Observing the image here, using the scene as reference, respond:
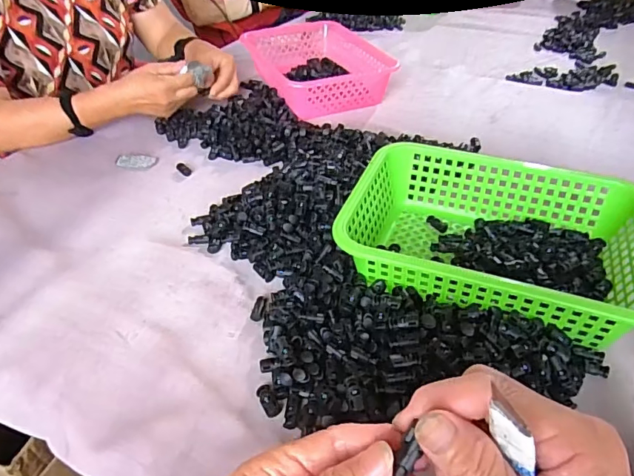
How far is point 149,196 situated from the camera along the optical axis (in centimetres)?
65.5

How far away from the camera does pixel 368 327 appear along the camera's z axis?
42.5cm

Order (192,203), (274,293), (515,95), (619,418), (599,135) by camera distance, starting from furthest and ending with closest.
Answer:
(515,95) > (599,135) > (192,203) > (274,293) > (619,418)

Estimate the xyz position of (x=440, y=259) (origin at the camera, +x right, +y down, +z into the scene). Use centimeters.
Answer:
(13.9, 2.4, 53.5)

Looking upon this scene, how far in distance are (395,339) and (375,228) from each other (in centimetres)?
17.7

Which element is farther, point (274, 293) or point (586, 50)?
point (586, 50)

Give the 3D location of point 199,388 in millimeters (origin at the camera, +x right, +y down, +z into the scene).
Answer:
(-101, 130, 411)

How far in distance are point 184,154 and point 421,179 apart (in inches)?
14.64

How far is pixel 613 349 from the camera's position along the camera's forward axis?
17.20 inches

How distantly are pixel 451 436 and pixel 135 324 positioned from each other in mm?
351

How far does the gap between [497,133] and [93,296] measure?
2.123 ft

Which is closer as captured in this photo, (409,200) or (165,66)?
(409,200)

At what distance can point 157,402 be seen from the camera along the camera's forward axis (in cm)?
39.5

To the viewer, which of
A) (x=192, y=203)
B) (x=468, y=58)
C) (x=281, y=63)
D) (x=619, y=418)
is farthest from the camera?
(x=468, y=58)

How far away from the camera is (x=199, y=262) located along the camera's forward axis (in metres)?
0.535

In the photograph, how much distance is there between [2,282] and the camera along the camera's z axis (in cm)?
52.0

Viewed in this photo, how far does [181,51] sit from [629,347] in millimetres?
936

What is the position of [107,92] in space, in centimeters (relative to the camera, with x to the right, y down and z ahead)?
(-33.8, -23.4, 76.6)

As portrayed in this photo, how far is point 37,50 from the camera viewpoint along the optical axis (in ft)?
2.682

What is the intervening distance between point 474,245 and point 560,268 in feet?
0.296

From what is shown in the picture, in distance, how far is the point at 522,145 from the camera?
2.469ft

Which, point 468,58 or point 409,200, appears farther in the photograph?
point 468,58

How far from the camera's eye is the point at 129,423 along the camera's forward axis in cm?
38.0
